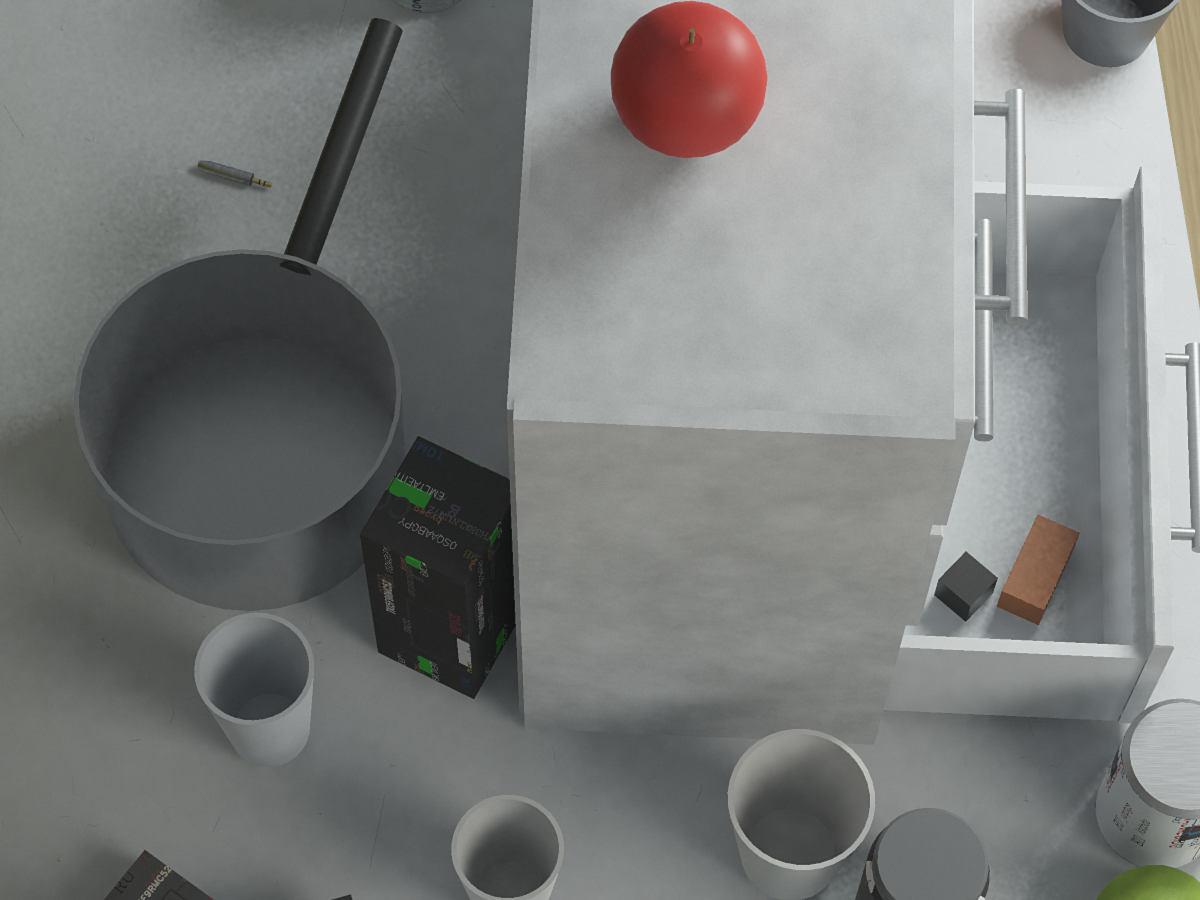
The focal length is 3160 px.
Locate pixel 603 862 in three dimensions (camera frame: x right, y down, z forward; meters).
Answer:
(0.002, 0.252, 1.931)

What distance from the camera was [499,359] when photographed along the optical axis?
207.2cm

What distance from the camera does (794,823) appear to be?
76.32 inches

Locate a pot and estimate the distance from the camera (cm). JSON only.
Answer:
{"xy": [250, 402], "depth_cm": 205.3}

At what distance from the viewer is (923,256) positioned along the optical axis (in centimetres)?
159.4

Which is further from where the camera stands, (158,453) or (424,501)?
(158,453)

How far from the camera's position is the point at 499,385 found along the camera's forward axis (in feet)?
6.773

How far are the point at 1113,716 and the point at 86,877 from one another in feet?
2.091

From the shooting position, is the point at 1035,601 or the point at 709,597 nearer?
the point at 709,597

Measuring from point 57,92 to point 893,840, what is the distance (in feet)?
2.606

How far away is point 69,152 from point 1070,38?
684 mm

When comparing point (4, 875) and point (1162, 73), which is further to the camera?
point (1162, 73)

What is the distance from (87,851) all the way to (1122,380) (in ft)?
2.289

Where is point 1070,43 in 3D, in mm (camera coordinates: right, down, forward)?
(322, -278, 2167)

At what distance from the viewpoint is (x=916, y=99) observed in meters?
1.632

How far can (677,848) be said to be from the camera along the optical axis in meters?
1.935

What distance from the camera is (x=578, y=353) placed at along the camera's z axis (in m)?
1.570

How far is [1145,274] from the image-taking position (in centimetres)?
193.9
